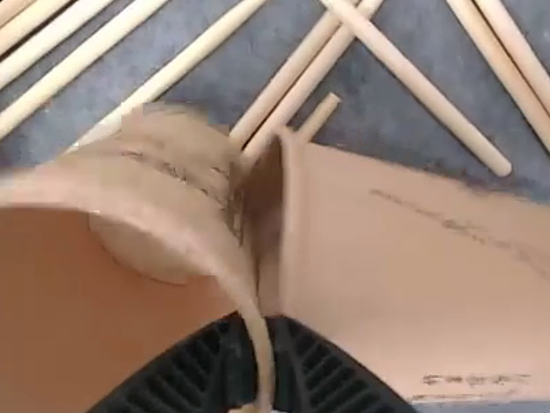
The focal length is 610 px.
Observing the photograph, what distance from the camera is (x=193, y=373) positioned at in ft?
0.36

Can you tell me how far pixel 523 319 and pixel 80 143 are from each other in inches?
5.64

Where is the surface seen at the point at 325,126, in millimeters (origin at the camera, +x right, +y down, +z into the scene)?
(16, -25, 193)

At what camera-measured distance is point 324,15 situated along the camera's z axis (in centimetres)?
18.6

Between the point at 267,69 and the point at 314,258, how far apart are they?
0.07 m

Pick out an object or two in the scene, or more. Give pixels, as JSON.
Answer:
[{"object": "paper cup", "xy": [39, 328]}]

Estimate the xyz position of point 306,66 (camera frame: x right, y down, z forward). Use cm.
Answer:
(1.0, -4.3, 19.0)

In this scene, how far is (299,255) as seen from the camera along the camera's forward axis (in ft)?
0.48

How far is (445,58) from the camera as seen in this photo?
18.7cm

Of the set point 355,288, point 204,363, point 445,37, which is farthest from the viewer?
point 445,37

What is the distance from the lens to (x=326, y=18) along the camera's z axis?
186mm

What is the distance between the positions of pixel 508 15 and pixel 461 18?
0.045 ft

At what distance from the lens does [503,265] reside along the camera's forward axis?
0.16 meters

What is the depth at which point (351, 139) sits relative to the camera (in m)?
0.19

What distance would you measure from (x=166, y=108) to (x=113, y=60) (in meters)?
0.02

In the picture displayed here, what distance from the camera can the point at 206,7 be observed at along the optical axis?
0.616 ft

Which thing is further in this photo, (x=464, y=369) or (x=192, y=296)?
(x=192, y=296)

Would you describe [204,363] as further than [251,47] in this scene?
No
